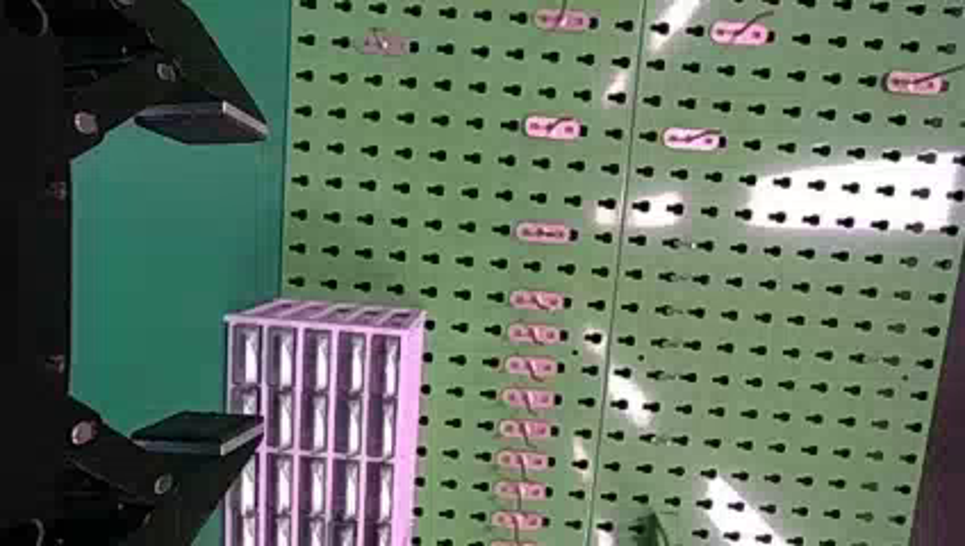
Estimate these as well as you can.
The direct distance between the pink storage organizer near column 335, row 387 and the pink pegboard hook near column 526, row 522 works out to 15.4 in.
